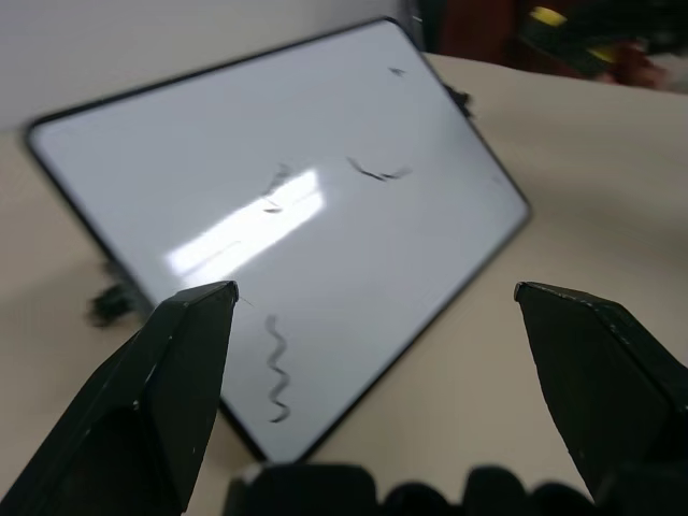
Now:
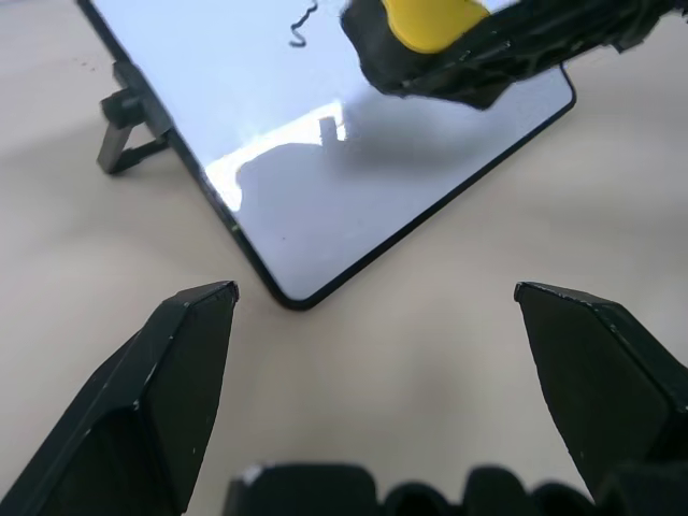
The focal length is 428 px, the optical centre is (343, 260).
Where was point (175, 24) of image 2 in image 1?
[160, 211]
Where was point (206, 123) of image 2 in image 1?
hidden
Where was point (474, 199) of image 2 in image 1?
[446, 327]
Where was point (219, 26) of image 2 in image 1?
[200, 206]
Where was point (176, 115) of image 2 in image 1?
hidden
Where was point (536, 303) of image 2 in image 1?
on the gripper
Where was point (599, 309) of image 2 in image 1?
on the gripper
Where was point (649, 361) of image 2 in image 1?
on the gripper
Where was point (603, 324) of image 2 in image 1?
on the gripper
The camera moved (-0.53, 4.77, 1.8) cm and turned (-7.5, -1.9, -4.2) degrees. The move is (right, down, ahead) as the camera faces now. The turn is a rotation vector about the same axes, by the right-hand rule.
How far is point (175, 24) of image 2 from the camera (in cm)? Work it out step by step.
Same point in image 1: (160, 211)
Lens distortion: small
Without the rotation = (160, 211) rotated by (7.5, 1.9, 4.2) degrees = (178, 141)
Disparity in y = 141 - 24 = 117 px
Pixels from centre = 141 - 260 = -119 px
Depth = (focal length * move down - pixels from centre * move ahead) / disparity = (428 * 4.77 - (-119) * 1.8) / 117 = (2041.56 - (-214.2)) / 117 = 2255.76 / 117 = 19.3 cm
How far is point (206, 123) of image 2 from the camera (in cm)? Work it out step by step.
Same point in image 1: hidden, so can't triangulate
Depth by eye: about 18.3 cm
